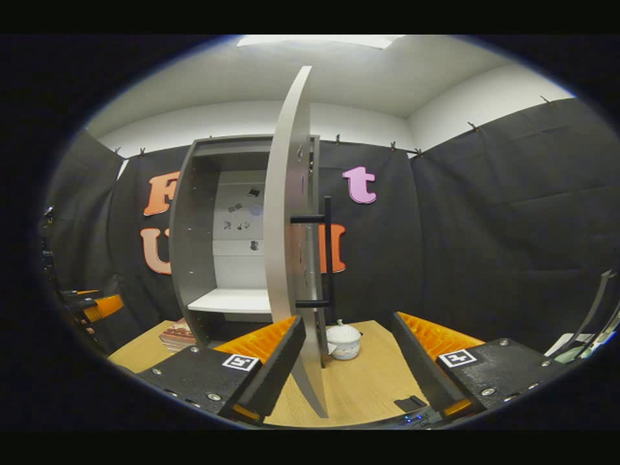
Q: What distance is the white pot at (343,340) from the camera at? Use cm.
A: 65.1 centimeters
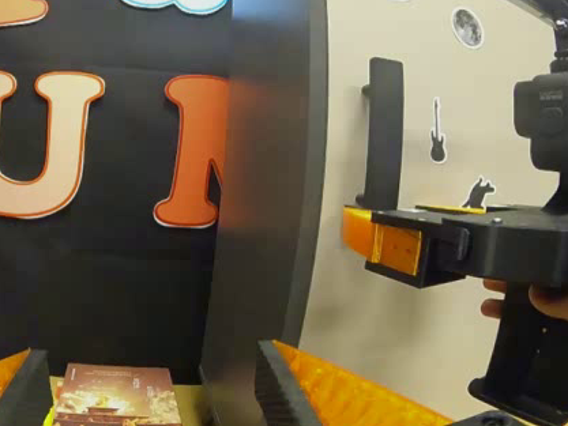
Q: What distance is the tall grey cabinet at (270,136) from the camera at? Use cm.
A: 44.8 centimeters
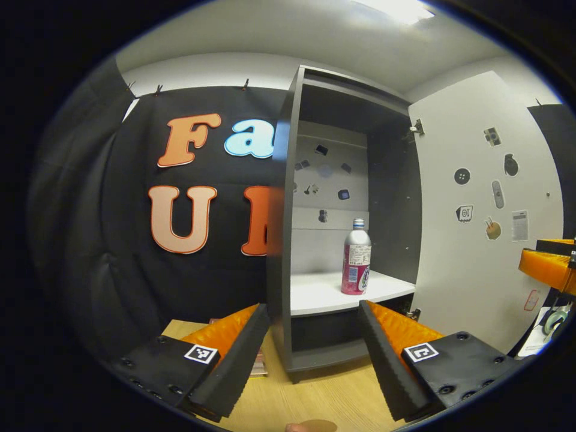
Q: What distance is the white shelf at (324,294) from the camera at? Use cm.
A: 39.0 centimeters
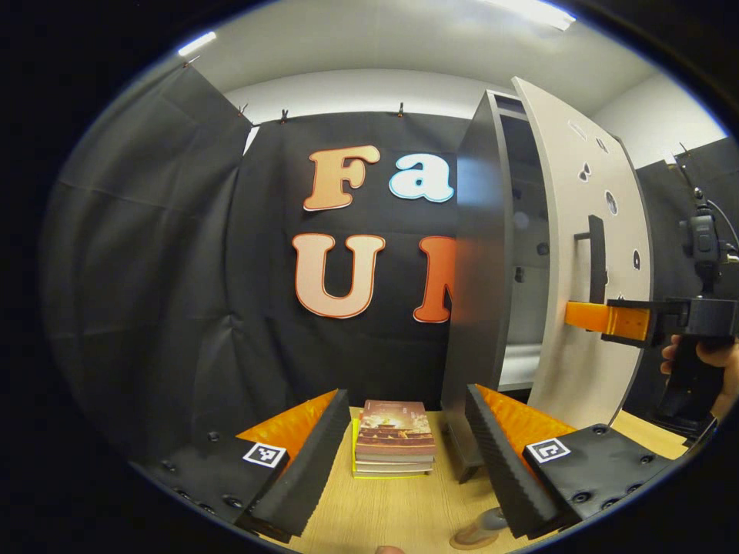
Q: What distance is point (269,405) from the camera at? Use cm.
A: 79.7 centimeters
